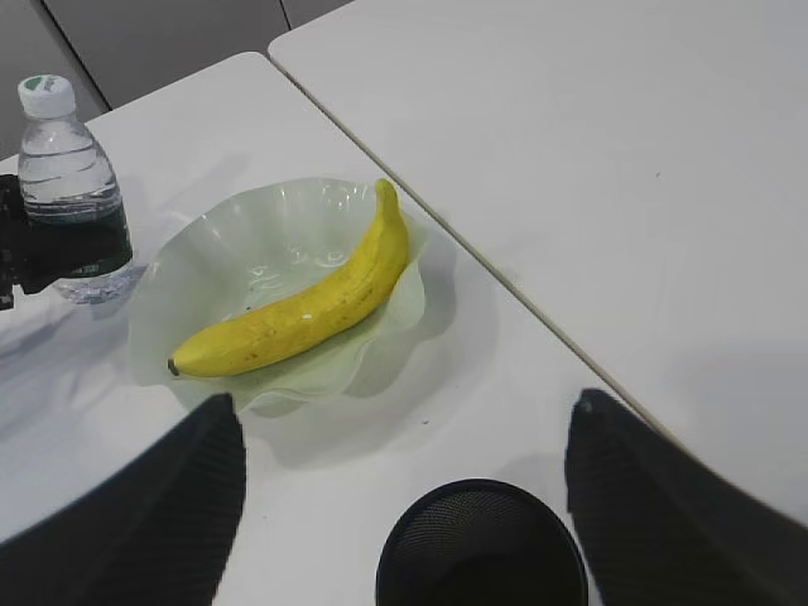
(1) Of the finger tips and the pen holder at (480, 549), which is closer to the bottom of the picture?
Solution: the pen holder at (480, 549)
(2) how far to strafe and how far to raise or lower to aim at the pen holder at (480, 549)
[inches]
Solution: 1.7 in right and 7.4 in down
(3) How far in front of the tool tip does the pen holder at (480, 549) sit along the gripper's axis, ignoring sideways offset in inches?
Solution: 5.4 in
